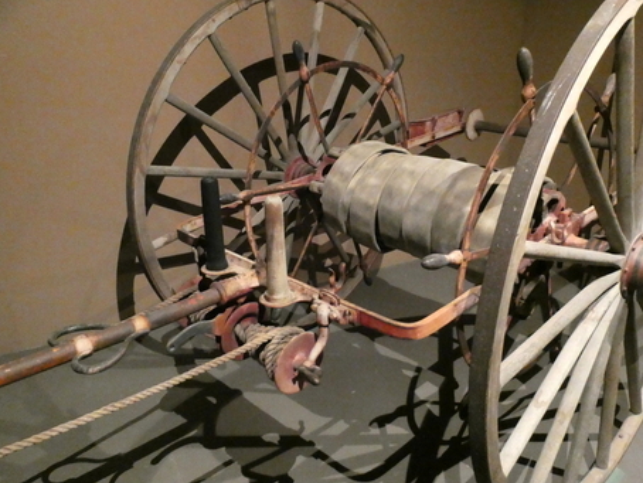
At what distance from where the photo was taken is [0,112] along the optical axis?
1.70 meters

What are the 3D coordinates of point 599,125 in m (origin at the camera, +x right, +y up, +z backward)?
(1.20, 0.50, -2.55)

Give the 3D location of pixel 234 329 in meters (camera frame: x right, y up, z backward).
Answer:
(-0.18, -0.18, -1.21)

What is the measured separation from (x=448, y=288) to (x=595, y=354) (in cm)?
137

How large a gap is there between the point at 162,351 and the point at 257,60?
1030 mm

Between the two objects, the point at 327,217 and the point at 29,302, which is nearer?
the point at 327,217

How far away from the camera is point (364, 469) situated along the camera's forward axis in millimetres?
1500

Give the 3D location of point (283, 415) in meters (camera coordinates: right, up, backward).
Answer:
(-0.11, -0.49, -1.68)

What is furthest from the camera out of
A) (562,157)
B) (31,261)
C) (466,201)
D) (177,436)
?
(562,157)

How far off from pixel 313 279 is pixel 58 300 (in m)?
0.93

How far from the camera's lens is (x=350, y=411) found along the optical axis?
1.70 m

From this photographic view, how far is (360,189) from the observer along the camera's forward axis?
5.02ft

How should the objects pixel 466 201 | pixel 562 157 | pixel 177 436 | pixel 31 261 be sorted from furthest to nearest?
pixel 562 157 > pixel 31 261 > pixel 177 436 > pixel 466 201

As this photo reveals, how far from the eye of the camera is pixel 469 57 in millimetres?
2581

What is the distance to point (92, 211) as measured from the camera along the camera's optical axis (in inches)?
75.7

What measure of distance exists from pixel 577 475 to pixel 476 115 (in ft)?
3.71

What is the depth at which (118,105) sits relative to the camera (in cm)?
185

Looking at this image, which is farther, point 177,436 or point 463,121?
point 463,121

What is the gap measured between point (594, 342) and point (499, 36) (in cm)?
193

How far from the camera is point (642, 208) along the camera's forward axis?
3.65 feet

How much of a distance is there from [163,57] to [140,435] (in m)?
1.14

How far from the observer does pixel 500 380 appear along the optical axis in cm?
88
